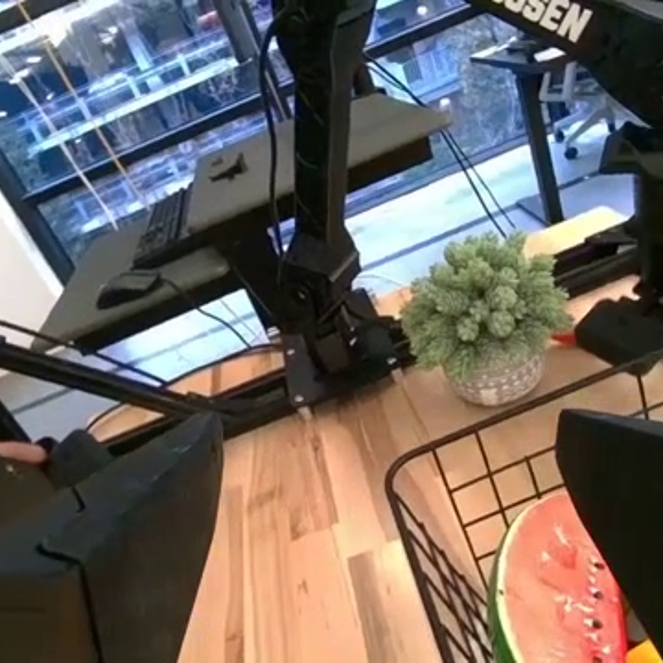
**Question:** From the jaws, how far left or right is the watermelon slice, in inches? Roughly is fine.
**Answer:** 4 right

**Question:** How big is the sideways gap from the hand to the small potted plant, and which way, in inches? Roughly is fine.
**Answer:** 4 right

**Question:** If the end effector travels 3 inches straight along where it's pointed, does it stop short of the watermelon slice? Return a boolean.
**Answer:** true

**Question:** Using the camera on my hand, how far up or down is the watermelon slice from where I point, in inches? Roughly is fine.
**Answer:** 7 down

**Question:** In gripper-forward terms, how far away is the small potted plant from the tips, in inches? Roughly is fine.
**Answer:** 14

